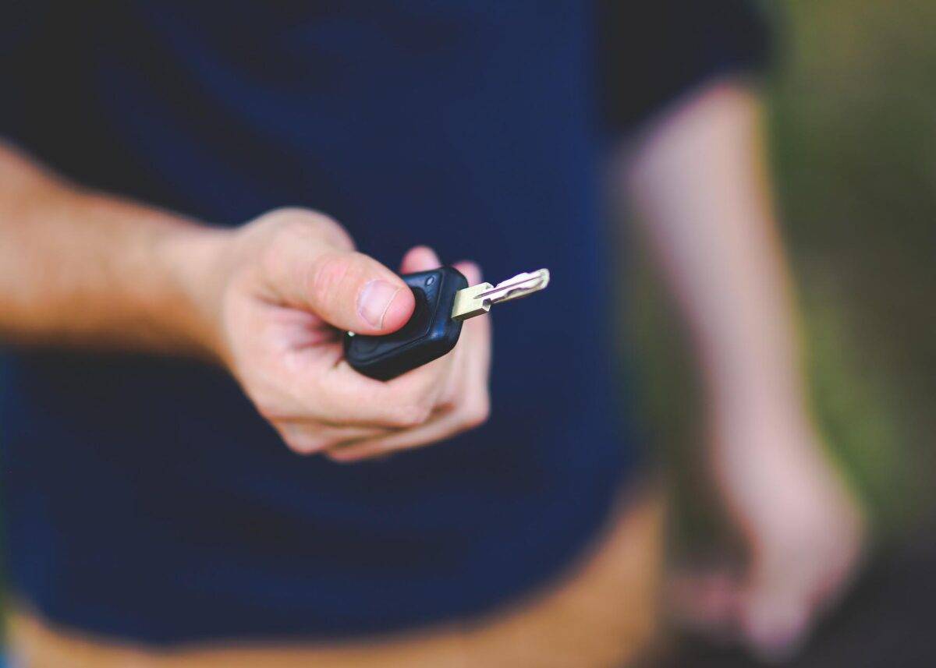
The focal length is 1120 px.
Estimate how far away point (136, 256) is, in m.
0.46
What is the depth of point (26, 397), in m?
0.55
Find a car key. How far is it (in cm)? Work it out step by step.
Position in the image: (432, 319)
Endpoints: (352, 365), (548, 270)
Size in the image = √((548 − 352)² + (365 − 270)²) = 218 px
Actual size ≈ 7.5 cm
Distance = focal length × actual size / size in the image = 1120 × 7.5 / 218 = 38.5 cm
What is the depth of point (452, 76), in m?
0.54
